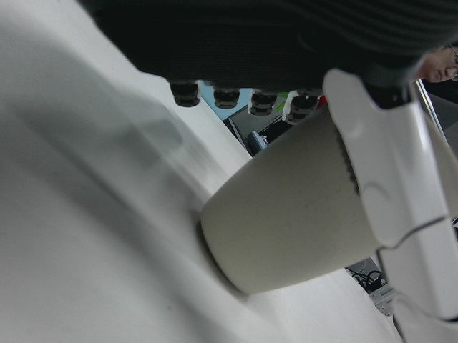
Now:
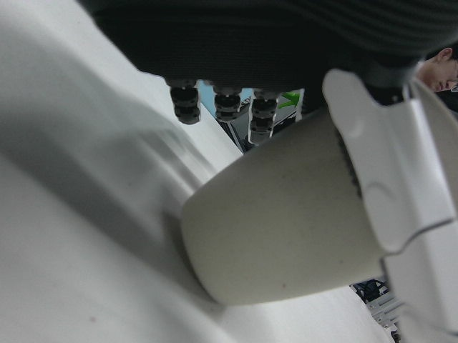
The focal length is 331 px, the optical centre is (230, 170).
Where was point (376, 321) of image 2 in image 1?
[378, 310]
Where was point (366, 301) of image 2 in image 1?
[369, 292]
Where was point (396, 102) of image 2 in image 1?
moved
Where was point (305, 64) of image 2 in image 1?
on the gripper
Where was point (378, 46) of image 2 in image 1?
on the gripper
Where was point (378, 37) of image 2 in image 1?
on the gripper
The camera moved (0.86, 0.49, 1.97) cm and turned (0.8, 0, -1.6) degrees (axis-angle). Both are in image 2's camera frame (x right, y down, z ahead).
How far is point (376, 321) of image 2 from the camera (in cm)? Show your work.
Match in image 1: (378, 310)
Lens distortion: small
Corrected for the turn = (378, 310) rotated by (-0.8, 0, 1.6) degrees = (375, 320)
Shift in x = 375 − 376 = -1 px, too small to triangulate
Estimated depth ≈ 69.8 cm
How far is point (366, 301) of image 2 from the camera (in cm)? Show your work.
Match in image 1: (369, 292)
Lens distortion: small
Corrected for the turn = (369, 292) rotated by (-0.8, 0, 1.6) degrees = (366, 301)
Shift in x = 366 − 366 = 0 px, too small to triangulate
Estimated depth ≈ 73.6 cm
